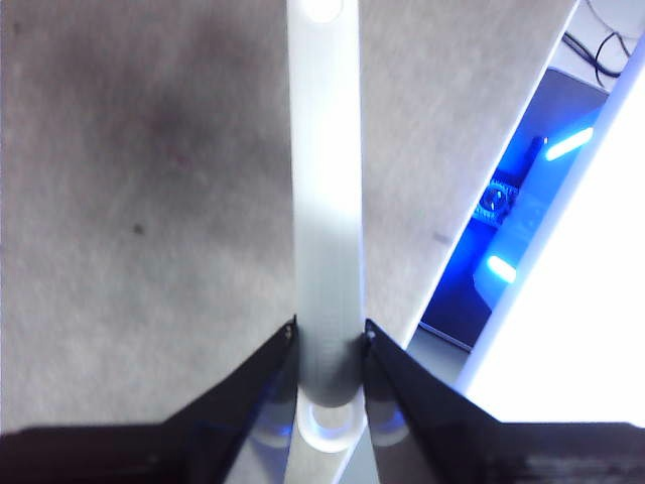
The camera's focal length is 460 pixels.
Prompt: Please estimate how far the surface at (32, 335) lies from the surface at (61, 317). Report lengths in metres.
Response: about 0.02m

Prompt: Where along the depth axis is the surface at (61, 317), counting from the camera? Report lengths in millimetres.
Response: about 251mm

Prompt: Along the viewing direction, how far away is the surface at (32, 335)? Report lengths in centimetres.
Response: about 25cm

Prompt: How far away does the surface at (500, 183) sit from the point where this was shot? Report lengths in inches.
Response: about 32in

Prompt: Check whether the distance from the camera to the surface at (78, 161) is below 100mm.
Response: no

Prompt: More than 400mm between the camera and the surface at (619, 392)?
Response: no

